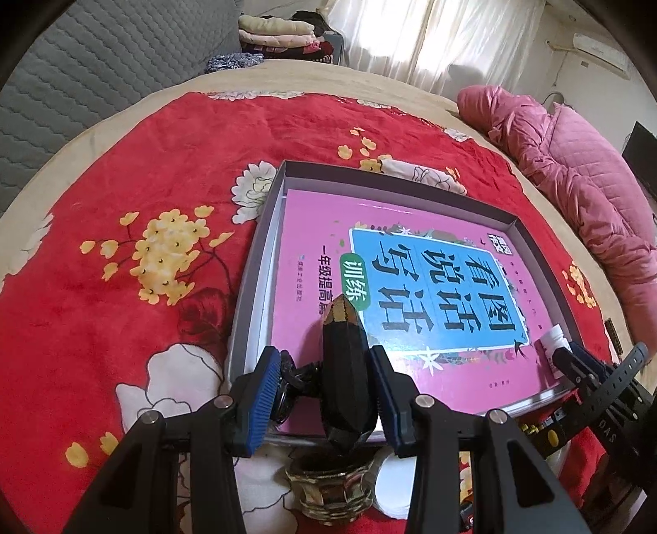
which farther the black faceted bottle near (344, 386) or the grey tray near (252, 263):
the grey tray
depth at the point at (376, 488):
9.4 cm
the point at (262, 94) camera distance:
45.9 cm
